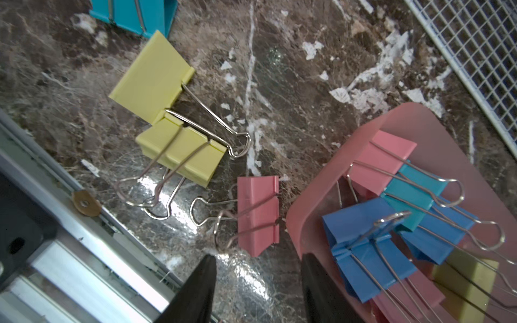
Prompt: If a robot asked for the item further right, in the camera's view, chose wrongly, which did it take, the pink clip located at (255, 189) or the binder clip located at (142, 17)?
Response: the binder clip

Prompt: If this image were shown on a transparent display and viewed from its back, is the binder clip located at (142, 17) to the right or left of the pink clip located at (255, 189)?
Response: right

Prompt: To drag a selection box from the center of the binder clip located at (142, 17) to the center of the yellow clip located at (148, 90) in top-origin pixel coordinates, would the y displacement be positive or negative?
Response: positive

Prompt: Suppose the image is a map with north at the bottom. Is the yellow clip located at (148, 90) north of the binder clip located at (142, 17)?
Response: yes

